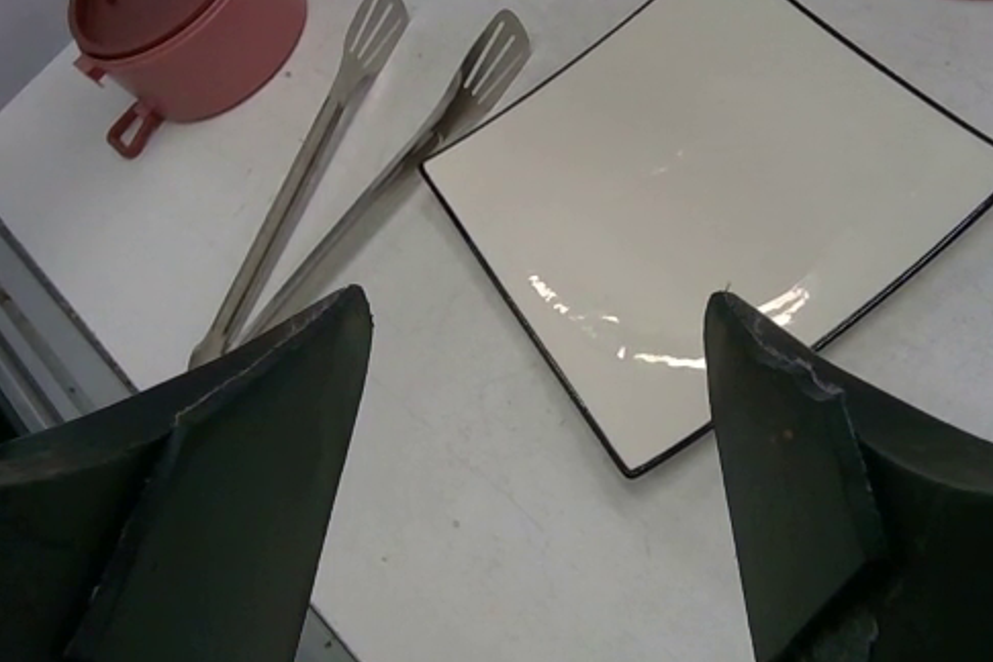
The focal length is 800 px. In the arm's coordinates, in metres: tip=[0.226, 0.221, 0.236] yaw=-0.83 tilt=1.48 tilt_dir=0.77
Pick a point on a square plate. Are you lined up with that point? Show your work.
Square plate: at (732, 160)
Spot straight below the gripper: (727, 547)
Error right in the image ≈ 0.023 m
Error up in the image ≈ 0.174 m
Image right, in the arm's axes = (cos(yaw), sin(yaw)) = (cos(-0.83), sin(-0.83)) = (0.675, -0.738)
Image up, in the arm's axes = (-sin(yaw), cos(yaw)) = (0.738, 0.675)
Move = error right × image right + error up × image up = 0.023 × (0.675, -0.738) + 0.174 × (0.738, 0.675) = (0.144, 0.100) m
Target = tip + move = (0.226, 0.221) + (0.144, 0.100) = (0.370, 0.321) m
Distance to move = √(0.144² + 0.100²) = 0.175 m
Lined up (within 0.02 m)? 0.175 ≥ 0.02, so no
